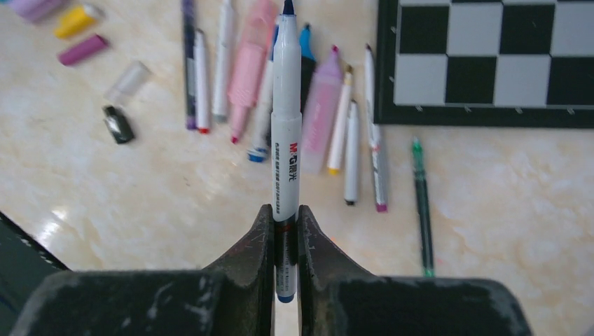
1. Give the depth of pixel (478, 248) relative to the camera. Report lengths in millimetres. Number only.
250
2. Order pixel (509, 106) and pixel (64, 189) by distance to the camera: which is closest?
pixel (509, 106)
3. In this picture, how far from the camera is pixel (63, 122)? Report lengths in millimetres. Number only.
272
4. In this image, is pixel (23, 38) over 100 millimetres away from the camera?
yes
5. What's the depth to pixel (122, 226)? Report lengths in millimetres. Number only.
275
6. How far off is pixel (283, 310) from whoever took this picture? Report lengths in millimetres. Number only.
270
